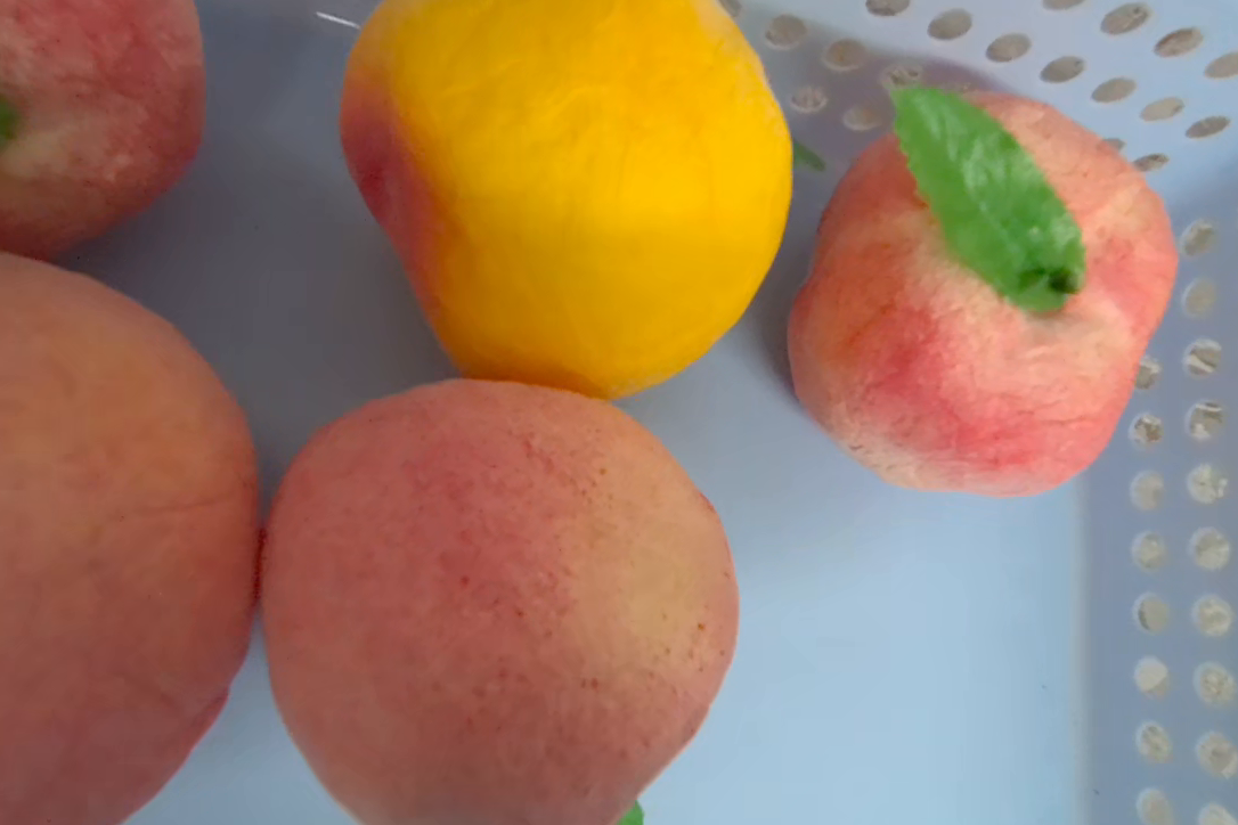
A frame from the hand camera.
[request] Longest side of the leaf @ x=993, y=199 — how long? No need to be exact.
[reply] 4 cm
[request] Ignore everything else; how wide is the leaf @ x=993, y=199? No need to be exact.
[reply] 2 cm
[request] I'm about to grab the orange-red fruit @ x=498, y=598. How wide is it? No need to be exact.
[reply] 6 cm
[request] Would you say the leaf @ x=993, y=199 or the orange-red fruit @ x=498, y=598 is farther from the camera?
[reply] the leaf
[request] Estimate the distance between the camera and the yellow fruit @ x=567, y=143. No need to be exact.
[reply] 10 cm
